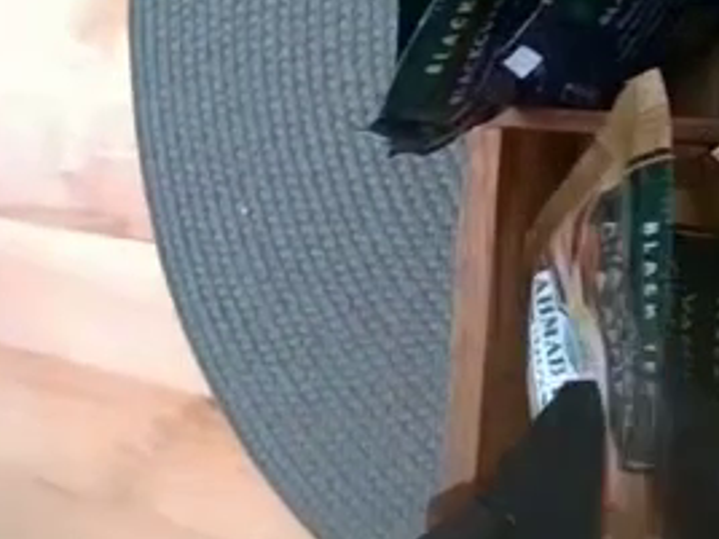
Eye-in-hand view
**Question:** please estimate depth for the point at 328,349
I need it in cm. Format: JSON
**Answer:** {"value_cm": 25.7}

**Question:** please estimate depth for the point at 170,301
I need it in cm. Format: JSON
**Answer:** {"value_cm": 29.6}

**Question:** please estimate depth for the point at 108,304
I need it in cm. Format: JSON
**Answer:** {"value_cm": 31.3}

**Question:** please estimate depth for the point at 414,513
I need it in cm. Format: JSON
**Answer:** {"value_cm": 24.5}

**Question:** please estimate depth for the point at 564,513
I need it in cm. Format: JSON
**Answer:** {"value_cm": 6.8}

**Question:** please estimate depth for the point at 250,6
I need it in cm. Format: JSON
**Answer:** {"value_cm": 26.2}

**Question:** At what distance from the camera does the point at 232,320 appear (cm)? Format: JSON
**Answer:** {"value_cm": 27.8}

